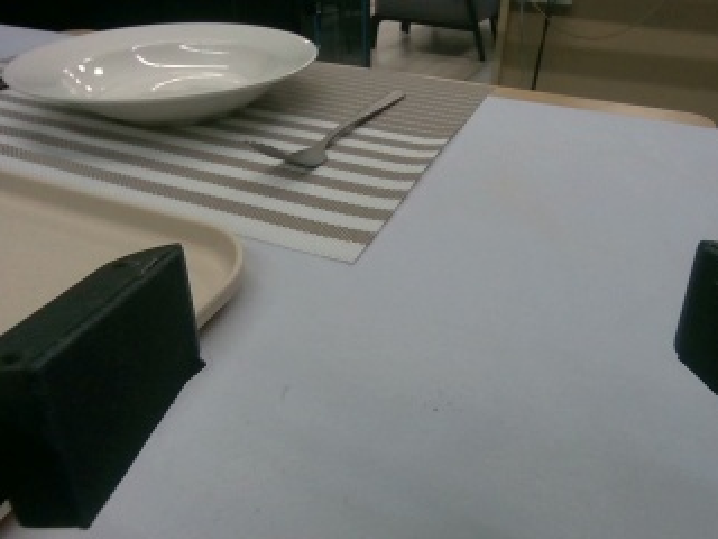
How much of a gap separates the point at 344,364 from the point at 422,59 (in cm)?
333.5

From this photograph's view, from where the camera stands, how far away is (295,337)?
0.188 meters

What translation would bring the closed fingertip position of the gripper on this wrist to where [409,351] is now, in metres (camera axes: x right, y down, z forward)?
(0.000, 0.024, 0.068)

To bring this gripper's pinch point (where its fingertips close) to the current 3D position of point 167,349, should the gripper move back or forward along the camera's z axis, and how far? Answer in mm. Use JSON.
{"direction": "back", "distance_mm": 33}

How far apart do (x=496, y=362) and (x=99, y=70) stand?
1.296 ft

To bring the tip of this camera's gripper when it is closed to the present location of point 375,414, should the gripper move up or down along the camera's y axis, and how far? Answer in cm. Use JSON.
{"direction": "down", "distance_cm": 4.0}

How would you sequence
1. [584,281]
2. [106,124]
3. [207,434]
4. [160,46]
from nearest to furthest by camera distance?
[207,434]
[584,281]
[106,124]
[160,46]

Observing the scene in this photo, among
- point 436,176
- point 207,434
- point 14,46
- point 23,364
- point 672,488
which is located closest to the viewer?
point 23,364

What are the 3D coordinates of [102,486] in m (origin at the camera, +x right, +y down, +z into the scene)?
(-0.032, 0.028, 0.065)

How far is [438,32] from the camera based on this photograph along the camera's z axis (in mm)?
3732

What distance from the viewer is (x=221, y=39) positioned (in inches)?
17.46

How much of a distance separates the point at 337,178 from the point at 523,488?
7.91 inches

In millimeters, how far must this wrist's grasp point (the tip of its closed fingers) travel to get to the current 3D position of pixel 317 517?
71

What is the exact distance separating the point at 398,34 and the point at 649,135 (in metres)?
3.732

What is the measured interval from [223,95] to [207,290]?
0.170 m

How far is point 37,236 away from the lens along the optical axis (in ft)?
0.789

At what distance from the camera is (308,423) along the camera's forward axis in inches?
6.19

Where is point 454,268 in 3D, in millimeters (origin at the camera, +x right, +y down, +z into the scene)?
(43, 0, 218)

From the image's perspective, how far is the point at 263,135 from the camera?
0.343 metres

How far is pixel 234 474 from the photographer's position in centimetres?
14.4

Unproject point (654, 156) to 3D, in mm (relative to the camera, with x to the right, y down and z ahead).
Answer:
(196, -75, 306)

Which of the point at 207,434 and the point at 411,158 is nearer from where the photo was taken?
the point at 207,434

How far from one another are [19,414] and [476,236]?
0.207 m

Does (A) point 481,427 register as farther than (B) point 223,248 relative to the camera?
No

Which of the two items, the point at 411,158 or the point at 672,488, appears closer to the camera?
the point at 672,488

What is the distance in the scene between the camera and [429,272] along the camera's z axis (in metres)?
0.216

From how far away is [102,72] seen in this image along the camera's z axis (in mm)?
404
